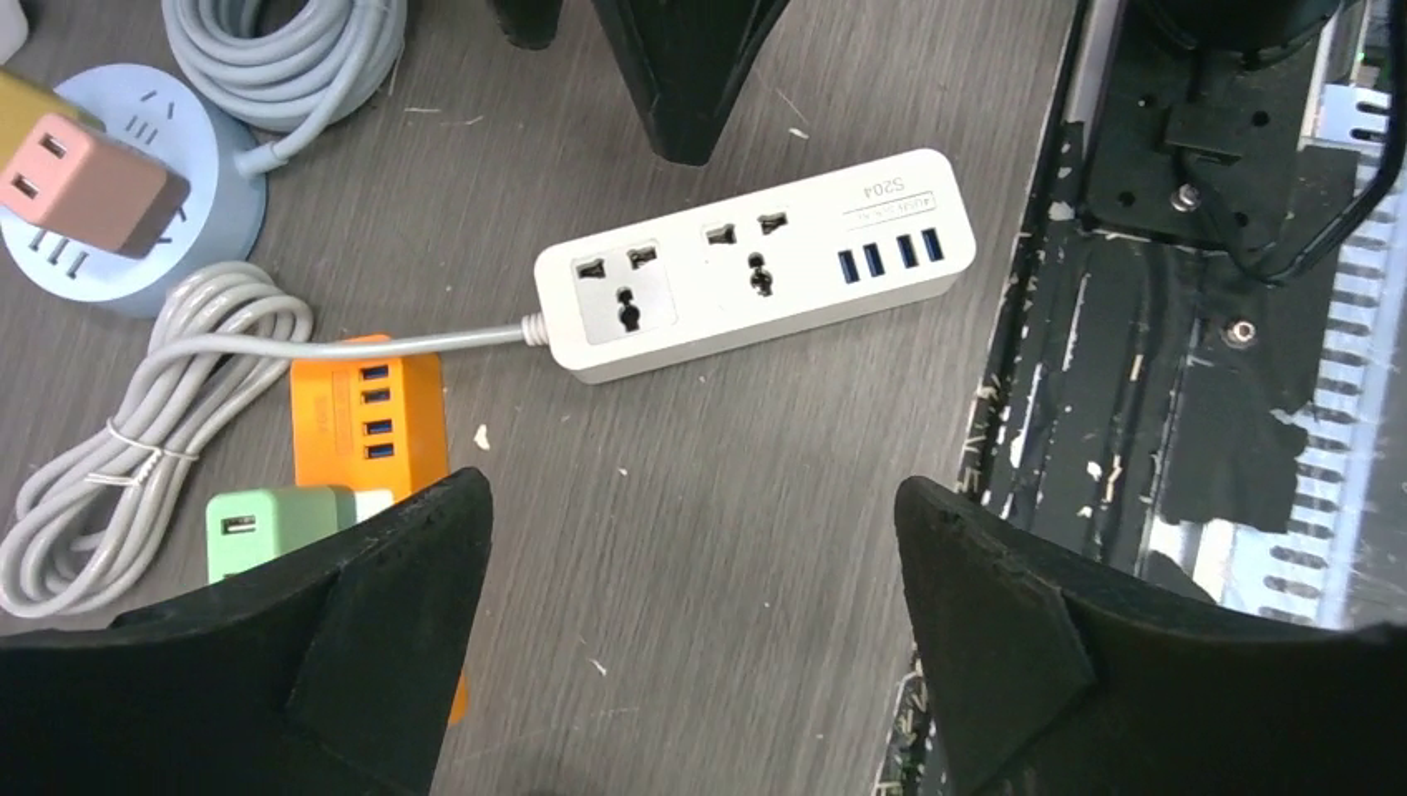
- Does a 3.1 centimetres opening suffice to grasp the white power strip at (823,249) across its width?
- no
